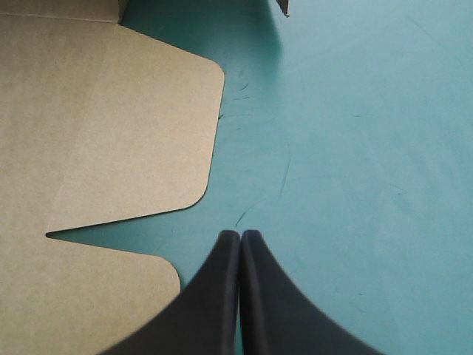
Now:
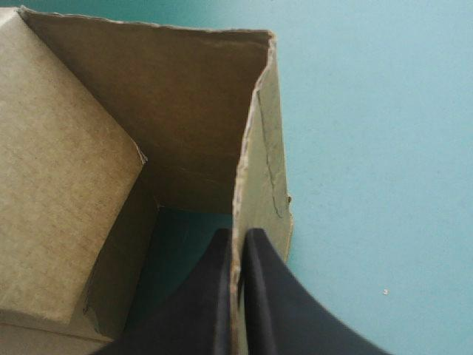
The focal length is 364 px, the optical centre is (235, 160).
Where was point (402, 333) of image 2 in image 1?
[348, 17]
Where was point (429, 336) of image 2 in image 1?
[366, 18]
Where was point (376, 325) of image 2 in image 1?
[330, 14]
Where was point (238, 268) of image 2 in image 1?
on the gripper
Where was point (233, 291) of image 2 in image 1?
on the gripper
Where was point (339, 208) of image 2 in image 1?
out of view
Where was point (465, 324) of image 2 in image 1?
[391, 11]
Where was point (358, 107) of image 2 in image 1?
out of view
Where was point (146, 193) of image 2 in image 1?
out of view
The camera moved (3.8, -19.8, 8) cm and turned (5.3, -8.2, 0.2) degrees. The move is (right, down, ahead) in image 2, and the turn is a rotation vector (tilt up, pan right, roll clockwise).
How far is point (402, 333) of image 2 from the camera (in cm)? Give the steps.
Match in image 1: (348, 17)
Lens distortion: small
With the camera's turn undone = (348, 17) rotated by (-5.3, 8.2, -0.2) degrees = (403, 47)
Disparity in y = 47 − 333 = -286 px
Pixels from centre = 47 − 160 = -113 px
Depth = (focal length × move down − pixels from centre × move ahead) / disparity = (364 × (-19.8) − (-113) × 8) / (-286) = (-7207.2 − (-904)) / (-286) = -6303.2 / (-286) = 22.0 cm
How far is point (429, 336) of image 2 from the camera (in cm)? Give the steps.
Match in image 1: (366, 18)
Lens distortion: small
With the camera's turn undone = (366, 18) rotated by (-5.3, 8.2, -0.2) degrees = (423, 47)
Disparity in y = 47 − 336 = -289 px
Pixels from centre = 47 − 160 = -113 px
Depth = (focal length × move down − pixels from centre × move ahead) / disparity = (364 × (-19.8) − (-113) × 8) / (-289) = (-7207.2 − (-904)) / (-289) = -6303.2 / (-289) = 21.8 cm
